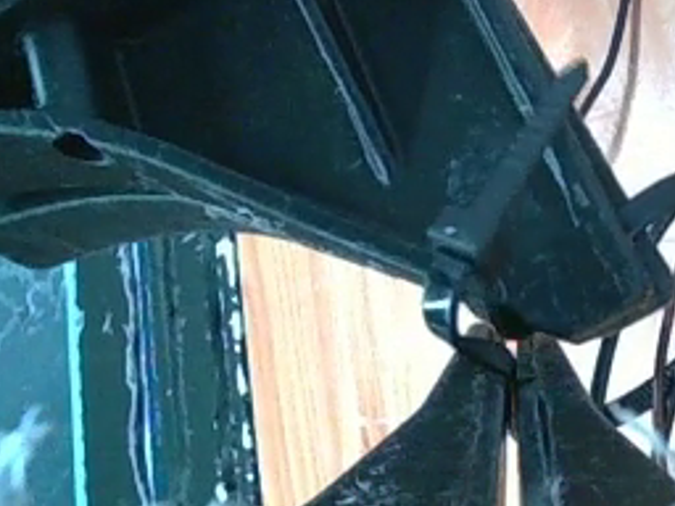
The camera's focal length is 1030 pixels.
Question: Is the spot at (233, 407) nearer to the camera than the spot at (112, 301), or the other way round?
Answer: the spot at (233, 407)

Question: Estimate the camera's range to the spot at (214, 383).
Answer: 41.7 cm

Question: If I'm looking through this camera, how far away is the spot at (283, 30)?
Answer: 15.2 cm

